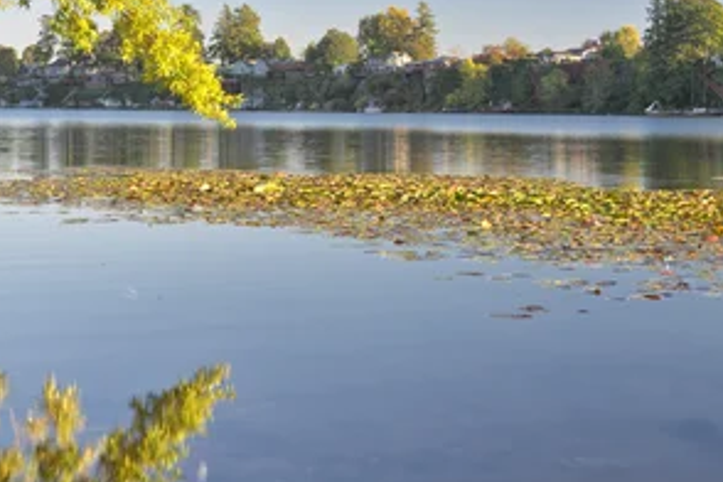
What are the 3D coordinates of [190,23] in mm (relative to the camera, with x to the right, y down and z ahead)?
(-2295, -2941, 15211)

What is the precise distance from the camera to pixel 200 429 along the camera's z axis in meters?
9.23

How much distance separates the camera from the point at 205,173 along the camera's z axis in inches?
1735

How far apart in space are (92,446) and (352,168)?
132ft

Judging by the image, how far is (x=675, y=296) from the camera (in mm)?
15371

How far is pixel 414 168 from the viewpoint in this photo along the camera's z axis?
1899 inches

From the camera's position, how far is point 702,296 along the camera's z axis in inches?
606

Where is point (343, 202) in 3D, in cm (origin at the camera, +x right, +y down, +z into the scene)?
(-48, -104, 3038)

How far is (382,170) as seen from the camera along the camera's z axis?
46446mm

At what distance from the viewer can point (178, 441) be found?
8886 mm

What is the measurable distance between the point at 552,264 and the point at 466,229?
5148 millimetres

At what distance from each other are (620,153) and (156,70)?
170ft

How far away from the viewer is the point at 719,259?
62.2 feet

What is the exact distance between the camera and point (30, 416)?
376 inches

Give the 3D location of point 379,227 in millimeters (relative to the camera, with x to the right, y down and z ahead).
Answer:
(432, -300, 24798)
